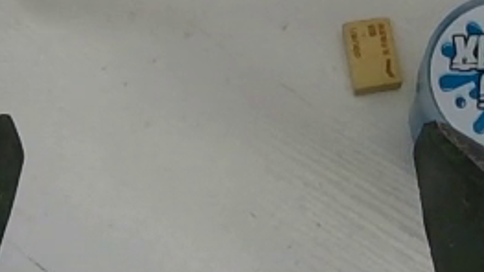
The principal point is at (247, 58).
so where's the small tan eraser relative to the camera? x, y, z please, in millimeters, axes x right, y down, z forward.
(57, 0, 326)
